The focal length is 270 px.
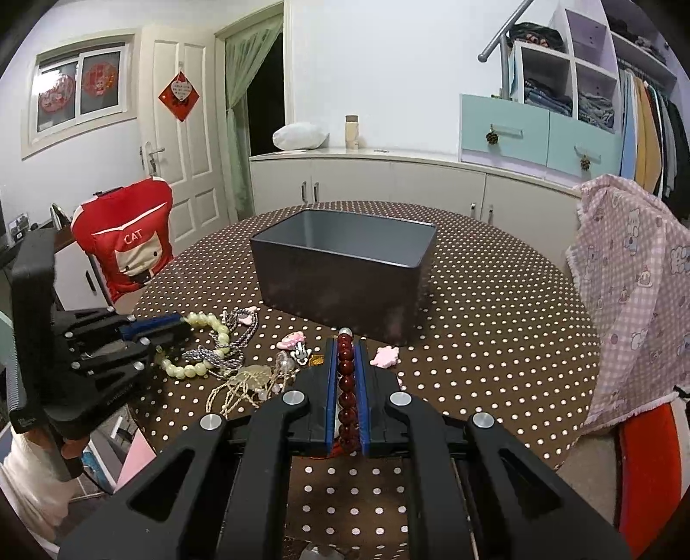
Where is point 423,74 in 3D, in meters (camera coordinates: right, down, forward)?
(0.414, -1.083, 1.059)

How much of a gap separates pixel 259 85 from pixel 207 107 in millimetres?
523

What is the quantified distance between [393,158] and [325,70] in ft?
3.017

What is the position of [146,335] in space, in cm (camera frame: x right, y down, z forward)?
(-15.0, 4.2, 15.9)

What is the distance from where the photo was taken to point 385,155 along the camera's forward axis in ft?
3.196

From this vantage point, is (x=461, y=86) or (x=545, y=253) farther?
(x=461, y=86)

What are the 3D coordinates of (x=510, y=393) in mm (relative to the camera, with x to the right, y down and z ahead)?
(115, 79, 148)

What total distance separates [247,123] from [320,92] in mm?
1216

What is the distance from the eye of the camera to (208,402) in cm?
14.9

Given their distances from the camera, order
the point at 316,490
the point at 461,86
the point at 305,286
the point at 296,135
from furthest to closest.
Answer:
the point at 296,135
the point at 461,86
the point at 305,286
the point at 316,490

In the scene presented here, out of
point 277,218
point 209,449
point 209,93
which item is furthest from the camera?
point 209,93

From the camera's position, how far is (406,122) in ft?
4.087

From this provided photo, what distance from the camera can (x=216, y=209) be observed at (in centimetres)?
210.6

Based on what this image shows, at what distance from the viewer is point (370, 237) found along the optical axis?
0.848 feet

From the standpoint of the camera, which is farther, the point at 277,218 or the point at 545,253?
the point at 545,253

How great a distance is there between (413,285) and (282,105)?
230.1cm

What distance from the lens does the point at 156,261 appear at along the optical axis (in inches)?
33.54

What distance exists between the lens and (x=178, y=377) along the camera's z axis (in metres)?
0.162

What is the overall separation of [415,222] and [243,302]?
7.13 inches

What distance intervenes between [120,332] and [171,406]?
2.90 inches

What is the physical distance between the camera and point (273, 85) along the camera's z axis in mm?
1779

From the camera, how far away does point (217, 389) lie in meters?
0.160

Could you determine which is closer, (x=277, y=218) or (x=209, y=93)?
(x=277, y=218)
